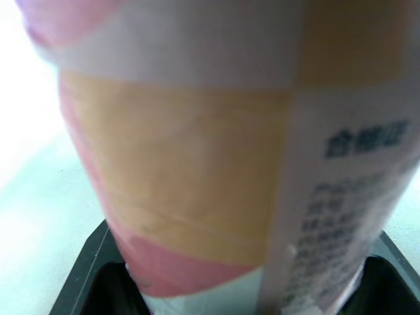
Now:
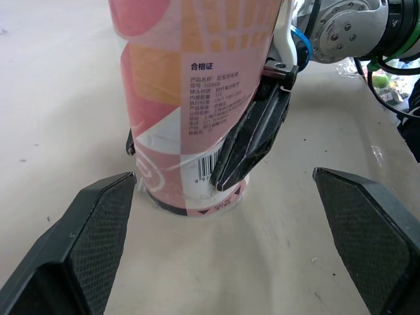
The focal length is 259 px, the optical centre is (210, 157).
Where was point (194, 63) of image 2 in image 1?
moved
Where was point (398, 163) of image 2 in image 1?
out of view
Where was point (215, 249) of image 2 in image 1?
out of view
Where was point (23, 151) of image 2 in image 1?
out of view
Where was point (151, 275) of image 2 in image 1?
out of view
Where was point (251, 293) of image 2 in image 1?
out of view
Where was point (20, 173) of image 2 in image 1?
out of view
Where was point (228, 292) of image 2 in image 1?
out of view
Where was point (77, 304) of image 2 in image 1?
on the gripper
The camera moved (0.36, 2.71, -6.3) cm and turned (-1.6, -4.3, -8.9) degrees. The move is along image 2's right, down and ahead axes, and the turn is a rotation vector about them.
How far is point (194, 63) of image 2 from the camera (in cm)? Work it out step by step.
In image 1: it moved, so can't triangulate
Depth ≈ 7.8 cm
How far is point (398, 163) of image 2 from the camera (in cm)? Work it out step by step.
In image 1: out of view, so can't triangulate
Depth ≈ 18.1 cm
